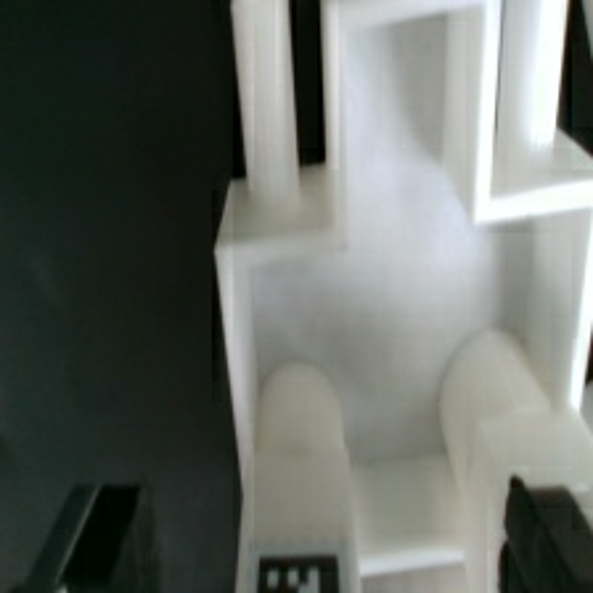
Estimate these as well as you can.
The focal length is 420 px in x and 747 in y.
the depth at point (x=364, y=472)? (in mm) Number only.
155
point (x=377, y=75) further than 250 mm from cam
no
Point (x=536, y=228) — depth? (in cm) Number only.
13.1
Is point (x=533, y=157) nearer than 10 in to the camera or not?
yes
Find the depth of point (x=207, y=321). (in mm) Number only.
147
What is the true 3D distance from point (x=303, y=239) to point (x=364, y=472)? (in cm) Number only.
7.1
